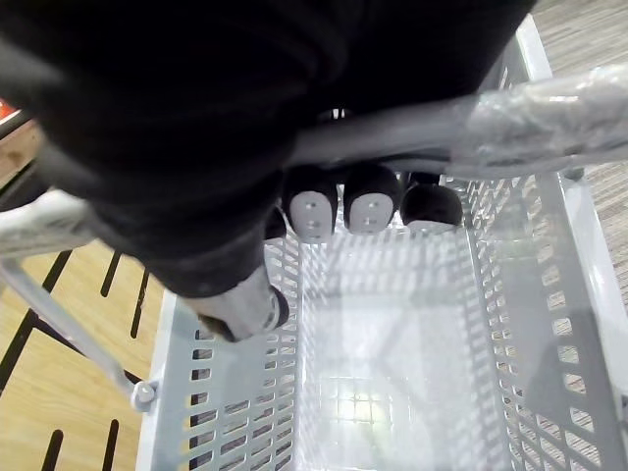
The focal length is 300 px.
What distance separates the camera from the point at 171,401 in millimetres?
184

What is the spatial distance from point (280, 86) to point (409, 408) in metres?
0.342

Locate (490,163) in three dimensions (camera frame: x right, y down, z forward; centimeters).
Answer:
(4.5, -2.0, 7.2)

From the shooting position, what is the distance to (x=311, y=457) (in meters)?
0.314

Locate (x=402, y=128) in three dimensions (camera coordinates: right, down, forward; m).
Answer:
(0.023, -0.029, 0.072)

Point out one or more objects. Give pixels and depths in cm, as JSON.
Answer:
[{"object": "basket handle", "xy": [550, 113], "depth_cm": 6.3}]

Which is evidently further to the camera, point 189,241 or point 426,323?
point 426,323

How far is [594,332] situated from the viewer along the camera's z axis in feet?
0.403

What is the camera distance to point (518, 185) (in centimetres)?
19.4

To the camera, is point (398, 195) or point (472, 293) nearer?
point (398, 195)

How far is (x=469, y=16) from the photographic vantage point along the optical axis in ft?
0.177

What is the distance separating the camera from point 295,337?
0.353 meters

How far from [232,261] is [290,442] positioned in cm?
31.1

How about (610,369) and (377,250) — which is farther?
(377,250)

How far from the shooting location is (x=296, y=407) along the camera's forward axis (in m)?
0.330

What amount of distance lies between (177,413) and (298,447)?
186 mm

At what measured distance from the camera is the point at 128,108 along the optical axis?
46 mm

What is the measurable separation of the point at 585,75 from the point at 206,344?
233mm
